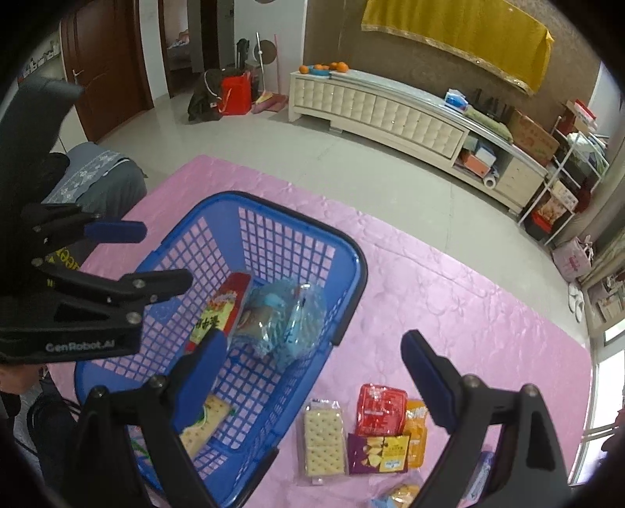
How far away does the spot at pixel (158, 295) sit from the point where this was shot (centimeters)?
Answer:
10.7
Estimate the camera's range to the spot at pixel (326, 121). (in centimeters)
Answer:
147.2
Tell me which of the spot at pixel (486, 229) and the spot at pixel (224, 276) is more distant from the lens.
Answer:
spot at pixel (486, 229)
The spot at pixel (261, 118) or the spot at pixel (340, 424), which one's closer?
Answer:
spot at pixel (340, 424)
